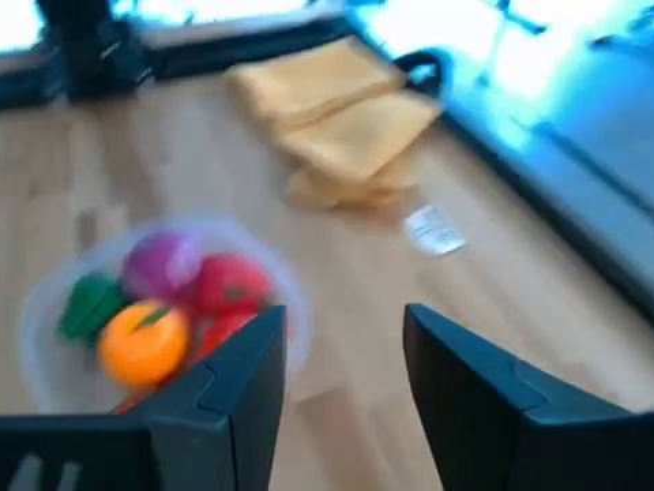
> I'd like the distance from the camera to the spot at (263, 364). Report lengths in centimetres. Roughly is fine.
7 cm.
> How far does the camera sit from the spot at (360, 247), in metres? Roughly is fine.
0.41 m.
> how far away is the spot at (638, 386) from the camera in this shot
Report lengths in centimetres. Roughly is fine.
34 cm.
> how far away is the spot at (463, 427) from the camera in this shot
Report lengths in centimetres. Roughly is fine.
8 cm.
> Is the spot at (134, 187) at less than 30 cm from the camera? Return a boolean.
False
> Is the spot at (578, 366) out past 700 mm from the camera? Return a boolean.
False
